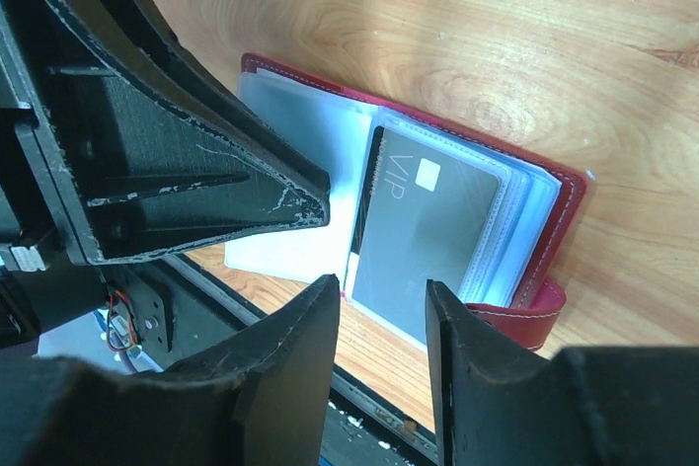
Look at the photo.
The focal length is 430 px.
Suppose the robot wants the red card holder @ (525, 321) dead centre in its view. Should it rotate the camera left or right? Right.
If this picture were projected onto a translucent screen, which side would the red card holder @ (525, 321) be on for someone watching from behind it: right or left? Left.
